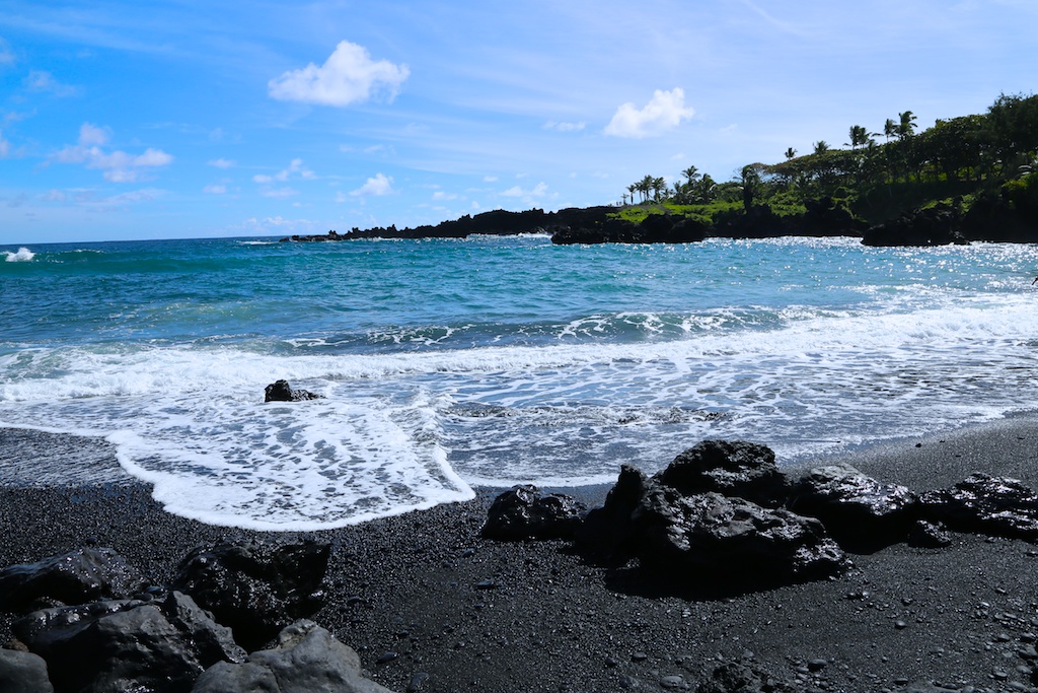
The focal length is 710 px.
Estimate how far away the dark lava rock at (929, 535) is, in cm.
519.9
